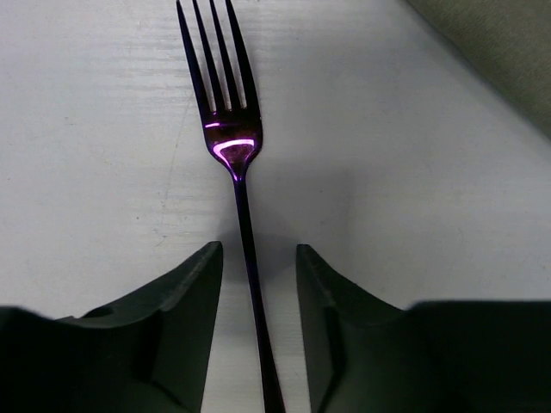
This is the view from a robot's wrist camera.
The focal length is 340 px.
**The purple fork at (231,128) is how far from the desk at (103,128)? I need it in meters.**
Roughly 0.052 meters

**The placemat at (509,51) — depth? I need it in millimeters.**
Roughly 113 millimeters

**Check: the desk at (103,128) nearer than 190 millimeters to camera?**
Yes

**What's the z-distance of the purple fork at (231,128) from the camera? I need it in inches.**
Roughly 5.1 inches

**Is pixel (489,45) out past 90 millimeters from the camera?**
Yes

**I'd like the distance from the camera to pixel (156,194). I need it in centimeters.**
Roughly 14.3 centimeters

